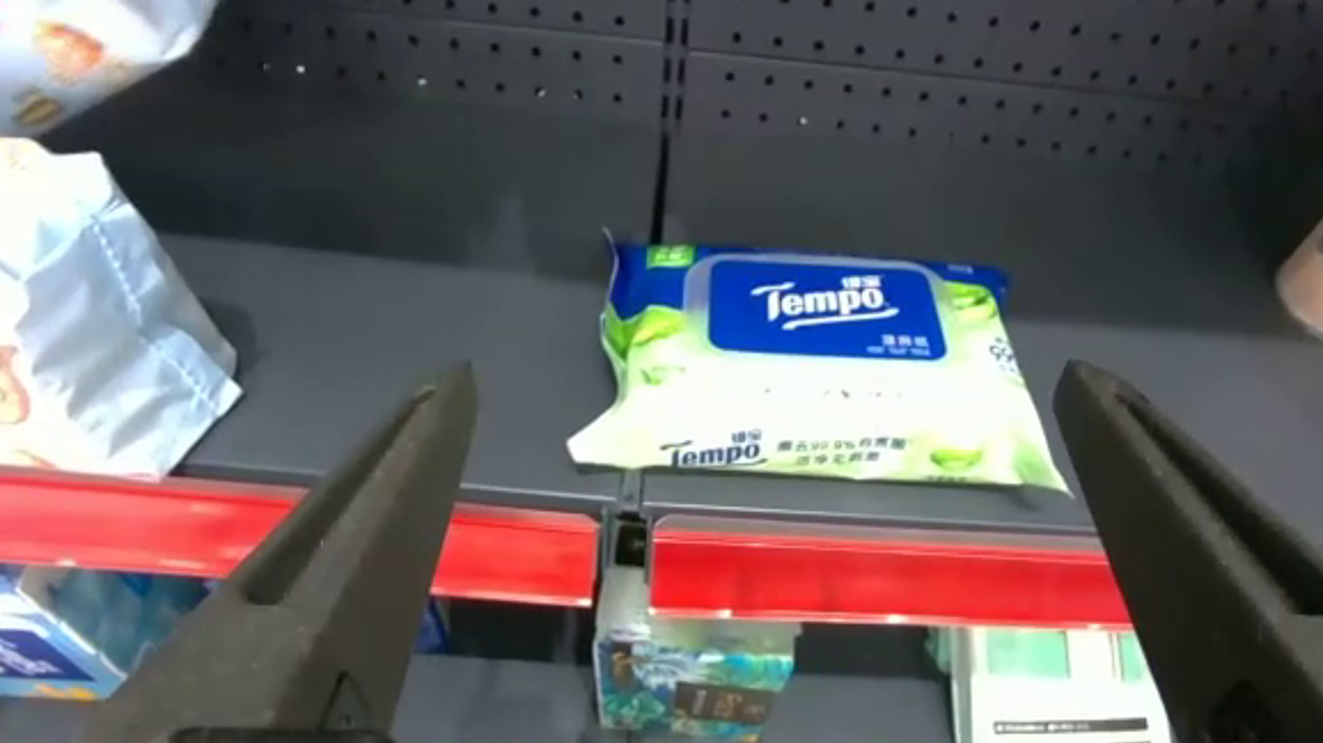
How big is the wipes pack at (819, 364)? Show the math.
True size ≈ 17.2 cm
Endpoints: (608, 354), (1018, 375)
Size in the image = √((1018 − 608)² + (375 − 354)²) = 411 px
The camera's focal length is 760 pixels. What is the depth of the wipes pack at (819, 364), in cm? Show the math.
Depth = focal length × true size ÷ size in the image = 760 × 17.2 ÷ 411 = 31.8 cm
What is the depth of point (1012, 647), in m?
0.656
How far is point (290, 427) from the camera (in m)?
0.317
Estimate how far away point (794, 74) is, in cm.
47.7
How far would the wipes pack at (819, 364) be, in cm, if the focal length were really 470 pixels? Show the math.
Depth = focal length × true size ÷ size in the image = 470 × 17.2 ÷ 411 = 19.7 cm
